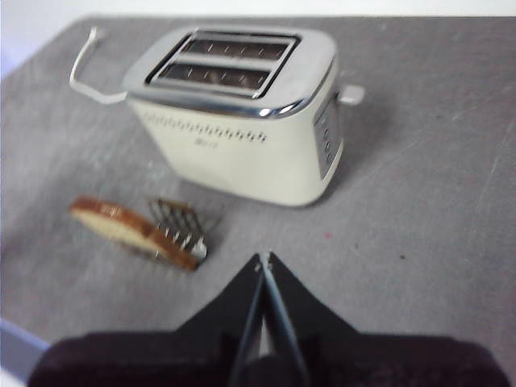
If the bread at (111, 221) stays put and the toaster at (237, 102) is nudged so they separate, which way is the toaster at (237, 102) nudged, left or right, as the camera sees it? right
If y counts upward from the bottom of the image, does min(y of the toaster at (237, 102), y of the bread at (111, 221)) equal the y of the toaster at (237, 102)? no
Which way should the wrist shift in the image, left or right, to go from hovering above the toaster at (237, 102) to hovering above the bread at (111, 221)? left
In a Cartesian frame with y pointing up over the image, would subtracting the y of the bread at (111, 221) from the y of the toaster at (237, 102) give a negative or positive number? positive
